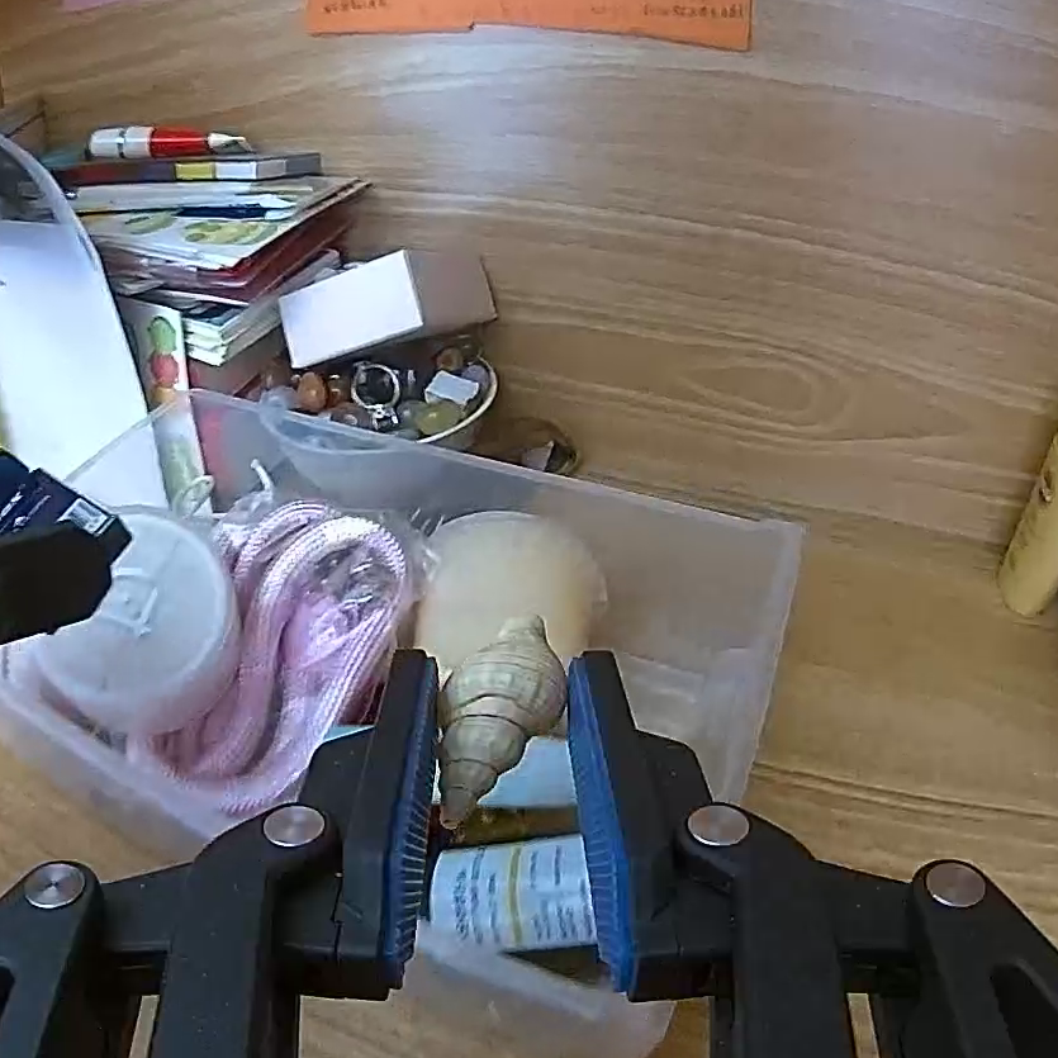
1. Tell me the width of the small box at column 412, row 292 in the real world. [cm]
3
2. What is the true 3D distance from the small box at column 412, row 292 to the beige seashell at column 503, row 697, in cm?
23
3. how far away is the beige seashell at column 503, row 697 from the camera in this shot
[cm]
11
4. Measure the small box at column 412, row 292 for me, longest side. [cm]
10
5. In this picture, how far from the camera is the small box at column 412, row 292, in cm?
31
